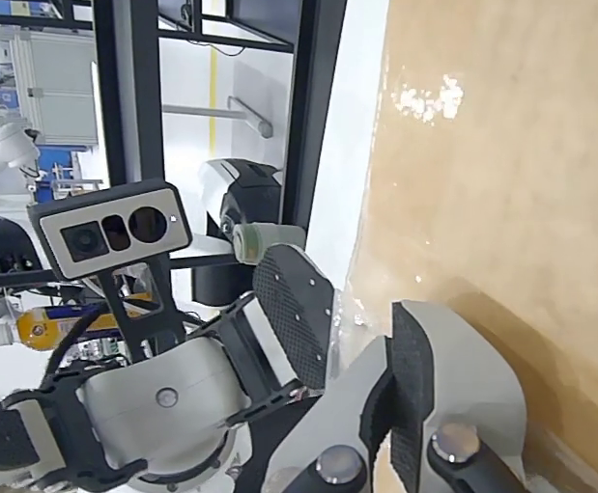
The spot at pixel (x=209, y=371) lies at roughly 20.8 centimetres from the camera.
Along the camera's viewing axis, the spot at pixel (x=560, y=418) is 9.2 centimetres out.
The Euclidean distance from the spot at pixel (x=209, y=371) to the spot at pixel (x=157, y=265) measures 7.0 centimetres.
